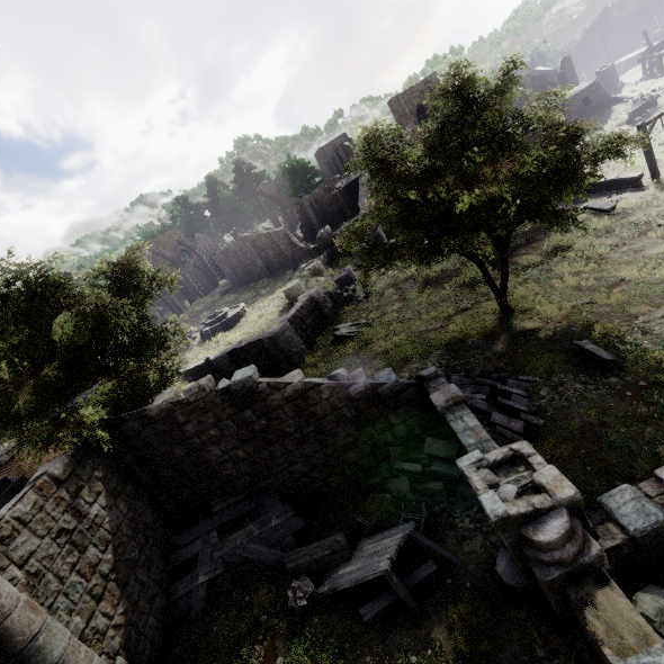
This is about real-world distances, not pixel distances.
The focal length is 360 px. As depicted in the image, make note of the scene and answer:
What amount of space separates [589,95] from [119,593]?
49.9 meters

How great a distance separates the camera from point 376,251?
14.7 meters

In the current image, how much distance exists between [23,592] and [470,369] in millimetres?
13394

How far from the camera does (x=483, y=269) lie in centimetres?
1550

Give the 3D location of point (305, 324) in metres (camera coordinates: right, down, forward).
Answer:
(-1.66, -0.50, 22.33)

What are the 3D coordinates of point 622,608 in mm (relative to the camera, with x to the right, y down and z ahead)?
(3832, 3631, 4938)

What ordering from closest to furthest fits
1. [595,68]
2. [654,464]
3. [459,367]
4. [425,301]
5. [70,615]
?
[70,615] → [654,464] → [459,367] → [425,301] → [595,68]

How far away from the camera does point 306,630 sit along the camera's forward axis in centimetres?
803

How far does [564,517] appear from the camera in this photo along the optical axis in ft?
18.2

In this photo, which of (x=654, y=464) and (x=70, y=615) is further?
(x=654, y=464)

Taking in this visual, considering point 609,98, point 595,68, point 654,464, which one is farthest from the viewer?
point 595,68

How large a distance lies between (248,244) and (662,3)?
83.5m

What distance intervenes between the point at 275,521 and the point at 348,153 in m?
49.7

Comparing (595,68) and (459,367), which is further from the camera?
(595,68)

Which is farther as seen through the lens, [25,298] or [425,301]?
[425,301]

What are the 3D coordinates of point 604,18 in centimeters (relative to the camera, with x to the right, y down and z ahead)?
(5324, -6134, 6953)

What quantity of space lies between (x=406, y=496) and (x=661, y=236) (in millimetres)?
16067

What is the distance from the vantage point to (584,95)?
115 feet

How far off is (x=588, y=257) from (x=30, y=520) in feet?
72.6

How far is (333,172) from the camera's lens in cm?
6417

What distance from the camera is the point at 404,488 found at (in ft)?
34.2

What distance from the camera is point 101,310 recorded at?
1044 cm

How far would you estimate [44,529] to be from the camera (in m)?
7.81
